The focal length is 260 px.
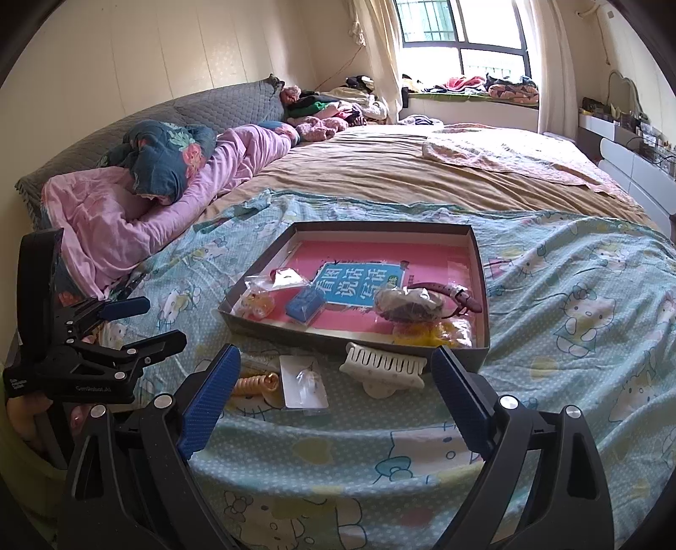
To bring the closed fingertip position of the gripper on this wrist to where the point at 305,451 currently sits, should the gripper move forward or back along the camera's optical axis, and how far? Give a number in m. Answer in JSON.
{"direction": "forward", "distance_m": 0.052}

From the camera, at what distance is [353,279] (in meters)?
0.35

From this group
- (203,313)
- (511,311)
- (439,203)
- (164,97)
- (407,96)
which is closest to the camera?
(511,311)

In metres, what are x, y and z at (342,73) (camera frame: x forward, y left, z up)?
(2.207, -0.072, 2.256)

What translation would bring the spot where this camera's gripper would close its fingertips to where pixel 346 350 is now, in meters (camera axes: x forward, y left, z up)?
(0.105, -0.009, -0.030)

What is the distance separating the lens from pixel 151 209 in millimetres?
617

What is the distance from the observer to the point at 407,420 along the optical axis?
0.635 feet

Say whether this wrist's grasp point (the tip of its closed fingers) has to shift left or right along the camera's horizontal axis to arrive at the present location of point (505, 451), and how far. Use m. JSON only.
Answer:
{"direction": "right", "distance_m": 0.045}

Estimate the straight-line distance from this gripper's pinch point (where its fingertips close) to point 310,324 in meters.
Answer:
0.18

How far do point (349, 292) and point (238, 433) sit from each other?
0.702 ft

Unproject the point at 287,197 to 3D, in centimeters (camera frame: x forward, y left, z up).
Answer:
(67.9, 13.0, 22.2)

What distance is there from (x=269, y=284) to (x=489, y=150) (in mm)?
950

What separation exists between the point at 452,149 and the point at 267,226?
66.3 centimetres

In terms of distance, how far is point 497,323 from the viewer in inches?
9.75

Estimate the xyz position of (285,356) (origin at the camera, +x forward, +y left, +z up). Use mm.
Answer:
(255, 51, -79)

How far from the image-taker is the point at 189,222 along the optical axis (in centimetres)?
68.6

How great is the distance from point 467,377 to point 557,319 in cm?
24.9

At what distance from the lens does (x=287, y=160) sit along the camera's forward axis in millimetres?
1153

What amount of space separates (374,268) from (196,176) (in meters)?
0.69

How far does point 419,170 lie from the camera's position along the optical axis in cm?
69.1

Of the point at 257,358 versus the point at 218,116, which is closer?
the point at 257,358

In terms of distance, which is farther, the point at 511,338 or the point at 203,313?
the point at 203,313

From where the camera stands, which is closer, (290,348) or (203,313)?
(290,348)

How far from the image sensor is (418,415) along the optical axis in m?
0.20

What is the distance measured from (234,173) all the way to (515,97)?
2685 mm

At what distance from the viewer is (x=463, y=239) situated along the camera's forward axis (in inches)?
14.19

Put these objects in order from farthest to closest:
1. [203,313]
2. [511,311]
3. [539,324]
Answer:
[203,313], [511,311], [539,324]
